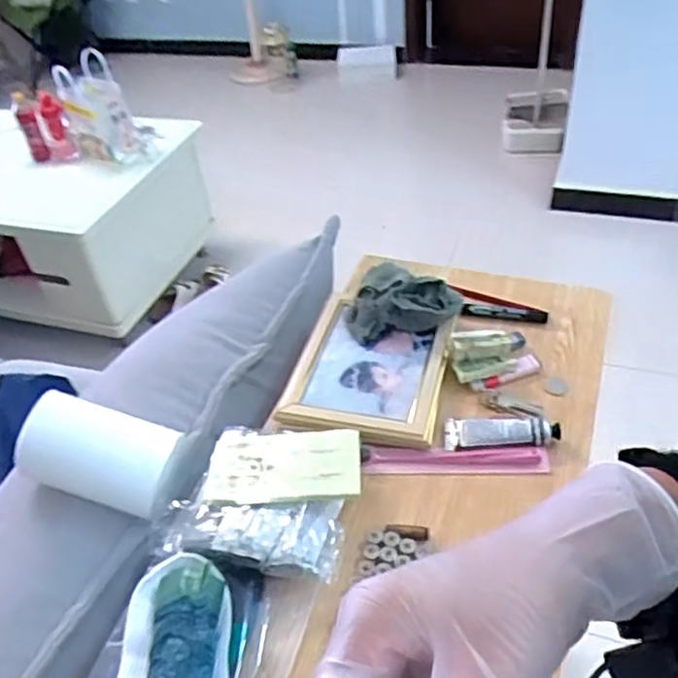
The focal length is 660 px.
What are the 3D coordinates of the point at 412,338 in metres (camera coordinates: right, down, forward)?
(0.083, -0.001, 0.752)

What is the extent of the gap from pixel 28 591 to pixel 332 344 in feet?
1.264

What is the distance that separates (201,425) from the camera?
699 millimetres

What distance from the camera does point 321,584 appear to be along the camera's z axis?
21.74 inches

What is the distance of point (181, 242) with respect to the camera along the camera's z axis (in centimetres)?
214.6

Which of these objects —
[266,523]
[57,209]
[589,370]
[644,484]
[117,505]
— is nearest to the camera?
[644,484]

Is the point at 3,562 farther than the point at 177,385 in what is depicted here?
No

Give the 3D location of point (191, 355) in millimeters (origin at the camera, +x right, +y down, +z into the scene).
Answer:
(-170, 18, 765)

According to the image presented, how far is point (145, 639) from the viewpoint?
0.508 metres

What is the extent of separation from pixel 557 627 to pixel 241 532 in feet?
1.268

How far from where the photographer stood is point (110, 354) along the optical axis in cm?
224.0

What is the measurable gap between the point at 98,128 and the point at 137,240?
1.114ft

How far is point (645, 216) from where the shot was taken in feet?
7.924

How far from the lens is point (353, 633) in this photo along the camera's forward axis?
0.212 metres

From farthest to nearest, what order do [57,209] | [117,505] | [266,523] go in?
[57,209], [117,505], [266,523]

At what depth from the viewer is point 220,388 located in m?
0.724

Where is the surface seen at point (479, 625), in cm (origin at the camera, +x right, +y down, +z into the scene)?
(4.4, 9.0, 20.8)

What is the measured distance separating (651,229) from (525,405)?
1989mm

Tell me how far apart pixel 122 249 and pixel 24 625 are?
1.473 meters

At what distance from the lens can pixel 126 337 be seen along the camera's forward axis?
2.086 m

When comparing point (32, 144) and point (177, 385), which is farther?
point (32, 144)

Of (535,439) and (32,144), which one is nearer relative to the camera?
(535,439)

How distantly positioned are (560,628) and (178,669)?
338mm
